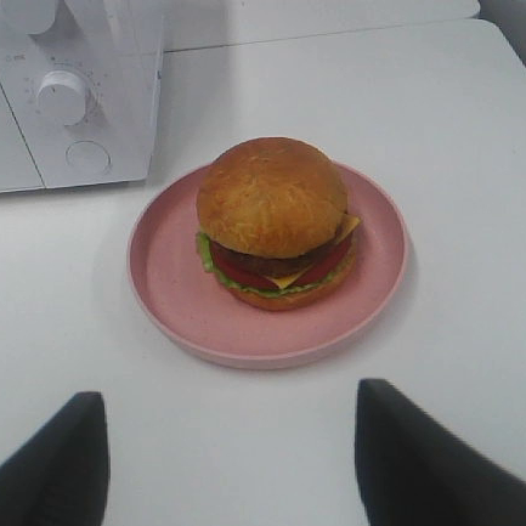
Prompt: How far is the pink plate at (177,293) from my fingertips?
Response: 13.4 inches.

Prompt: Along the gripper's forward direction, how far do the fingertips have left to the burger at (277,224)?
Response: 10.2 inches.

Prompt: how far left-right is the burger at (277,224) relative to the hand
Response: 1.6 inches right.

